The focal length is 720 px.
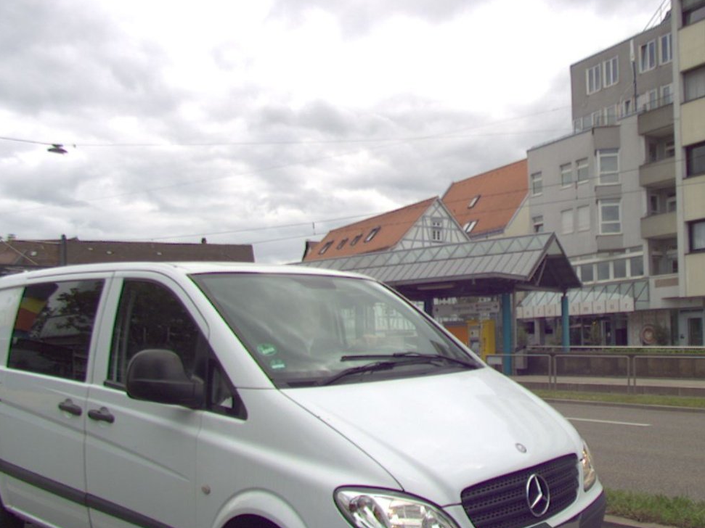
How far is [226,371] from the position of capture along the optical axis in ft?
11.5

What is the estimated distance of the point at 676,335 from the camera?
38.9 meters

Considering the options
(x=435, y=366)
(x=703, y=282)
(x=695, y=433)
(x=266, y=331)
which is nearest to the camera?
(x=435, y=366)

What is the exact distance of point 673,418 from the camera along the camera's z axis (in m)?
13.4

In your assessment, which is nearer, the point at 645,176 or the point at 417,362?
the point at 417,362

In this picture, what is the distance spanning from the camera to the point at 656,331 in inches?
1532

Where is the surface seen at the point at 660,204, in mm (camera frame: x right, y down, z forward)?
(17544, -3350, 39831)

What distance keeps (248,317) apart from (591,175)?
41.2 metres

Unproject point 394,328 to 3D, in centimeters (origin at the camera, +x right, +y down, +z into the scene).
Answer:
(28, 41, 466)

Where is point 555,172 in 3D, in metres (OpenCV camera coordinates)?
(13.05, -5.71, 45.88)

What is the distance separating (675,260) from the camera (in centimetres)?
3876

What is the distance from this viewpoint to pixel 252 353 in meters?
4.94

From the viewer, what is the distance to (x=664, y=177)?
124ft

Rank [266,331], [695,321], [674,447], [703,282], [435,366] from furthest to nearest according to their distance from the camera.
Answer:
1. [695,321]
2. [703,282]
3. [674,447]
4. [266,331]
5. [435,366]

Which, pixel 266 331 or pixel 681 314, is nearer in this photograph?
pixel 266 331

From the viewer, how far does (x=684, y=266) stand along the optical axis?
35.4m

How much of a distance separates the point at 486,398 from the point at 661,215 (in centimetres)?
3953

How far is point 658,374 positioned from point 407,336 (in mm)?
19916

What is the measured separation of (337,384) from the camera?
3585 millimetres

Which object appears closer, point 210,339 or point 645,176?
point 210,339

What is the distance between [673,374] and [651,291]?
1820cm

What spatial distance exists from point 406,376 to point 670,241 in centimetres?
3924

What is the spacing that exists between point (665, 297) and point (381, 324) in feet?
122
